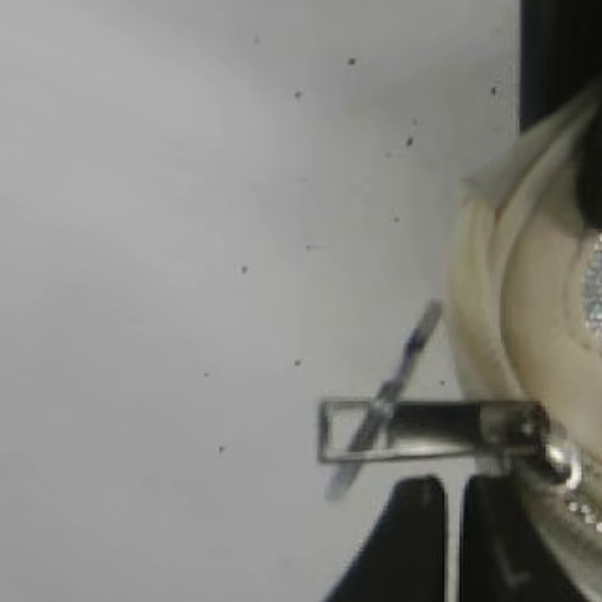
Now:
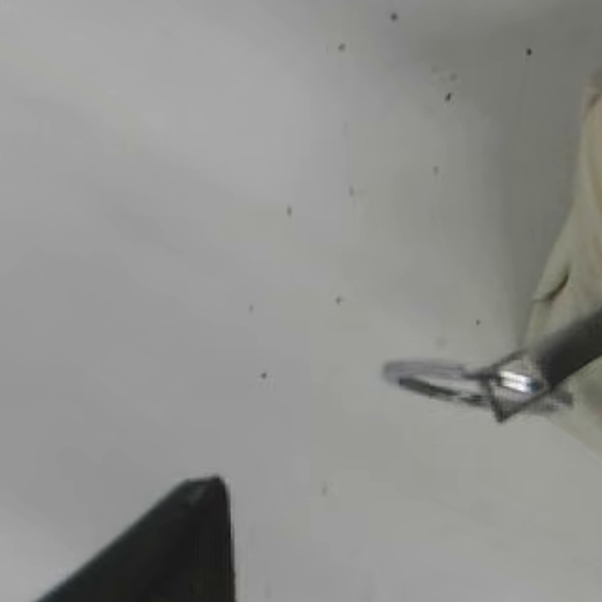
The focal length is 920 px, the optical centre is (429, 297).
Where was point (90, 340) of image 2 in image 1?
[41, 414]
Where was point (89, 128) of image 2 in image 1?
[38, 192]
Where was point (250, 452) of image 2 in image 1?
[204, 529]
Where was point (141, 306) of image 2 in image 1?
[92, 377]
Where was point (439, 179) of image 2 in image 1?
[399, 232]
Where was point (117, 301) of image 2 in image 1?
[67, 371]
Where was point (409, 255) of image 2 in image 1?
[368, 315]
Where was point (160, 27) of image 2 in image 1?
[109, 83]
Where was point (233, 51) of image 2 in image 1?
[184, 105]
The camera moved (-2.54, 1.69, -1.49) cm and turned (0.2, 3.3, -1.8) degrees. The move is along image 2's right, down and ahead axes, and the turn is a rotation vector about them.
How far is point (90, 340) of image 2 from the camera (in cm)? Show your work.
Match in image 1: (41, 414)
Lens distortion: small
Corrected for the turn = (41, 414) rotated by (-0.2, -3.3, 1.8) degrees = (-27, 407)
Disparity in x = -27 − 90 = -117 px
Pixels from centre = -27 − 429 = -456 px
Depth = (focal length × move right − pixels from centre × move ahead) / disparity = (920 × (-2.54) − (-456) × (-1.49)) / (-117) = (-2336.8 − 679.44) / (-117) = -3016.24 / (-117) = 25.8 cm
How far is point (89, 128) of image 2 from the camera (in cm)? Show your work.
Match in image 1: (38, 192)
Lens distortion: small
Corrected for the turn = (38, 192) rotated by (-0.2, -3.3, 1.8) degrees = (-22, 179)
Disparity in x = -22 − 89 = -111 px
Pixels from centre = -22 − 429 = -451 px
Depth = (focal length × move right − pixels from centre × move ahead) / disparity = (920 × (-2.54) − (-451) × (-1.49)) / (-111) = (-2336.8 − 671.99) / (-111) = -3008.79 / (-111) = 27.1 cm
